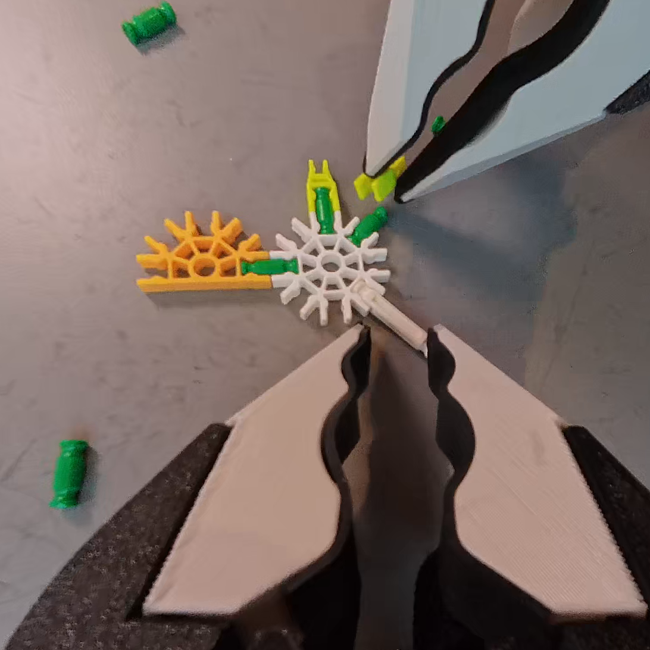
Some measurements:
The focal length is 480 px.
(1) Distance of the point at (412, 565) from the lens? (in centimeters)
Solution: Approximately 13.2 cm.
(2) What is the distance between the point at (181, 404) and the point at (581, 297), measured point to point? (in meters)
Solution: About 0.139 m, straight-line.
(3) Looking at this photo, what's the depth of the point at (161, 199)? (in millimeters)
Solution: It's 171 mm away.
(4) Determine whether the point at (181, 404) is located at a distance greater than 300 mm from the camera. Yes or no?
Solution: no
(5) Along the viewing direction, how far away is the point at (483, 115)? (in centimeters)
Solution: The camera is 13.3 cm from the point at (483, 115).
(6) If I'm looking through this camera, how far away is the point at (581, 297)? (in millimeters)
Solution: I'd estimate 163 mm.
